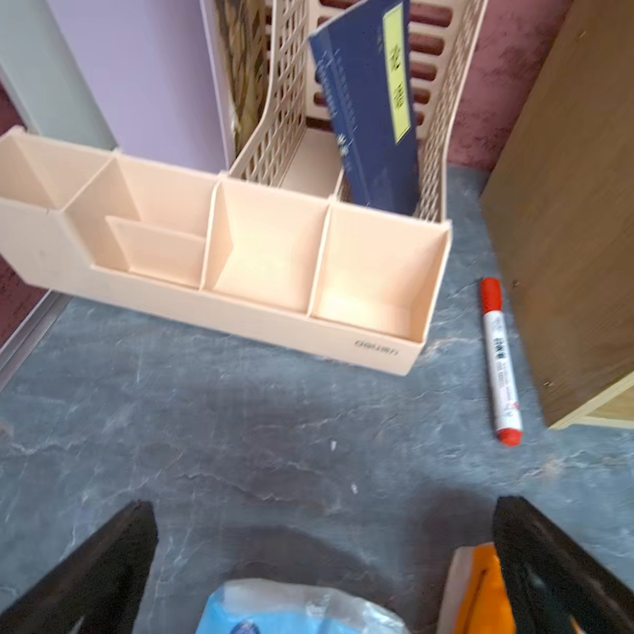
<question>my fingertips and the red-capped marker: how far apart (m)?</question>
<answer>About 0.229 m straight-line.</answer>
<question>my fingertips and the navy book: how far apart (m)?</question>
<answer>About 0.283 m straight-line.</answer>
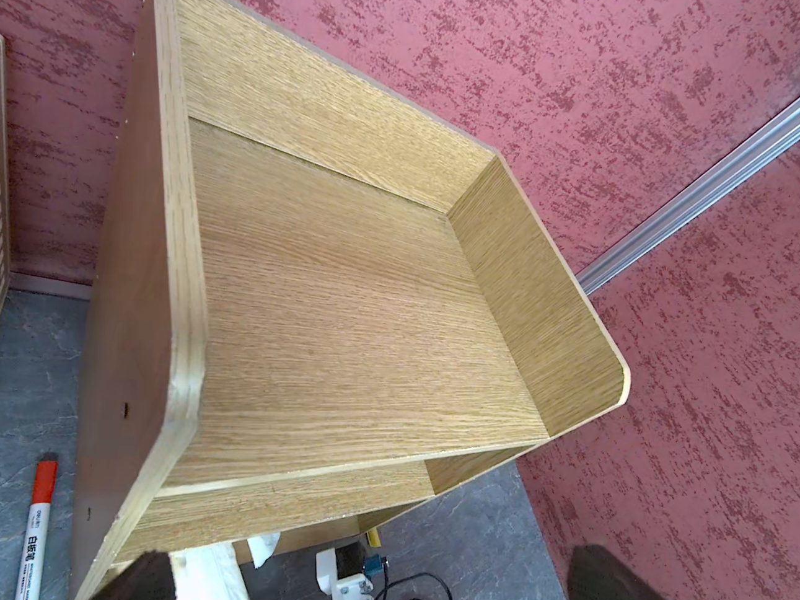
<question>my fingertips and the red-capped marker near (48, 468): how far apart (m)?</question>
<answer>About 0.448 m straight-line.</answer>
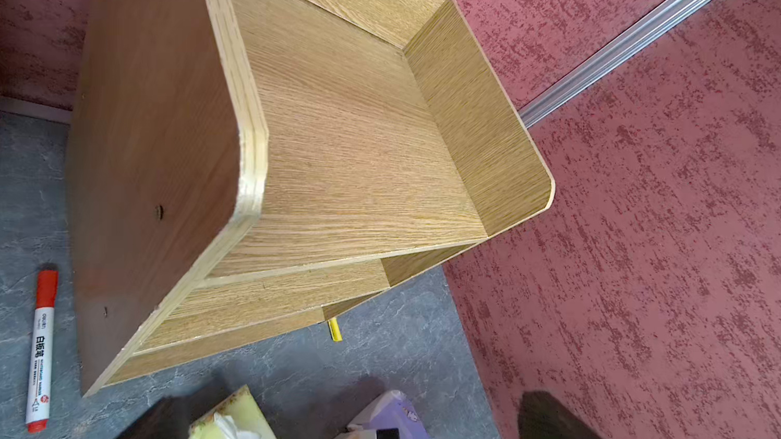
<question>my fingertips and the red-capped marker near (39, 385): how far apart (m)?</question>
<answer>About 0.396 m straight-line.</answer>
